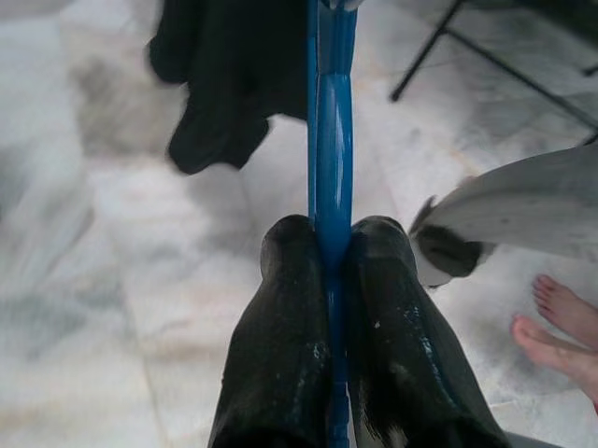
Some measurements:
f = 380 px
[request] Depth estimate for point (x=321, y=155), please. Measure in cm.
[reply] Point (x=321, y=155) has a depth from the camera of 8.5cm.
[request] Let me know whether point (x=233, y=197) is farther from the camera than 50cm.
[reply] yes
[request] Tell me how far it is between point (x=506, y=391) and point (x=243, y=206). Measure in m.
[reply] Between point (x=506, y=391) and point (x=243, y=206), the distance is 0.659m.
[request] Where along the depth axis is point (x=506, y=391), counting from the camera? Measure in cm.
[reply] In this image, the depth of point (x=506, y=391) is roughly 75.4cm.
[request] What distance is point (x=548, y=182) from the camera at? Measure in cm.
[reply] Point (x=548, y=182) sits 28.3cm from the camera.
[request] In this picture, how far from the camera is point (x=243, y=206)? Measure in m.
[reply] The distance from the camera to point (x=243, y=206) is 0.761m.
